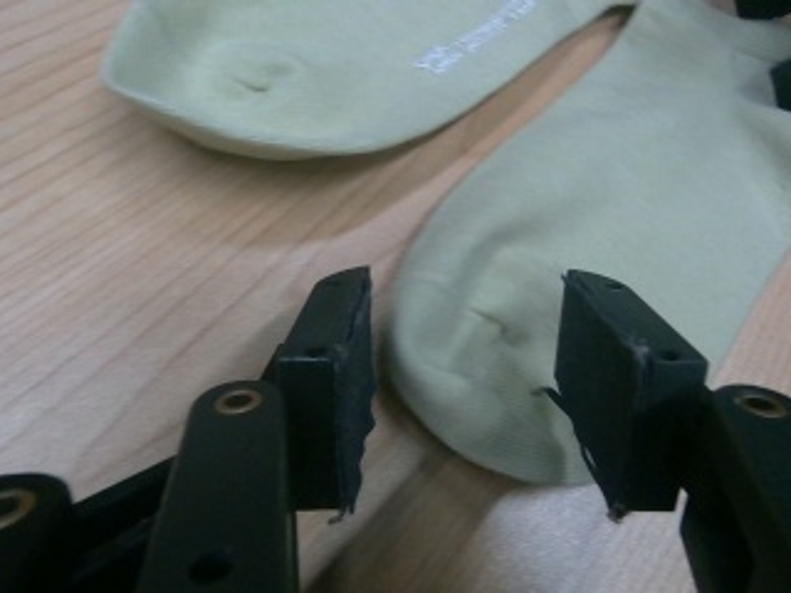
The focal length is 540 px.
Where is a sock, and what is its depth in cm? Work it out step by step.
Location: (658, 186)
Endpoints: (519, 132), (730, 343)
Size in pixels = √((730 - 519)² + (343 - 132)²) = 298 px
Actual size ≈ 7.5 cm
Distance = focal length · actual size / size in pixels = 540 · 7.5 / 298 = 13.6 cm
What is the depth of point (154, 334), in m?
0.103
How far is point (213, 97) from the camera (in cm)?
12.9
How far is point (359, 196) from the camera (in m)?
0.126
